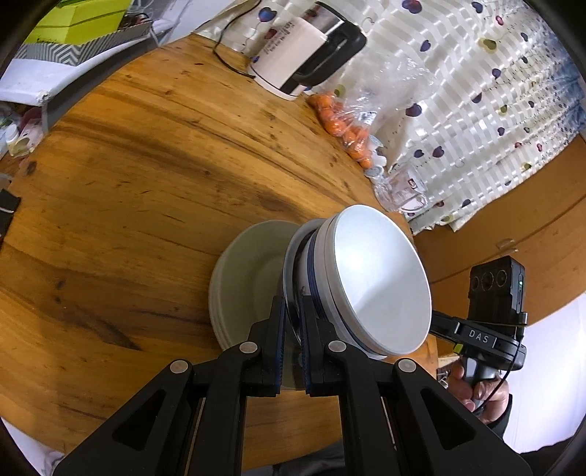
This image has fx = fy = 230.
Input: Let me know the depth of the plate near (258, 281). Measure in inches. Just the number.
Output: 6.6
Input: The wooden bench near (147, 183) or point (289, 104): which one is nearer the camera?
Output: wooden bench near (147, 183)
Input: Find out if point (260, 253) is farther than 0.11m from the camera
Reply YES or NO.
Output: YES
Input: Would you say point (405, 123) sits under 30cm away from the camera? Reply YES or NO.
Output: NO
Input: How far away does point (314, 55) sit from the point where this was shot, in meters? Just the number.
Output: 0.328
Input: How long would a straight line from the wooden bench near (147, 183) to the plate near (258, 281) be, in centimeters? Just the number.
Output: 13.2
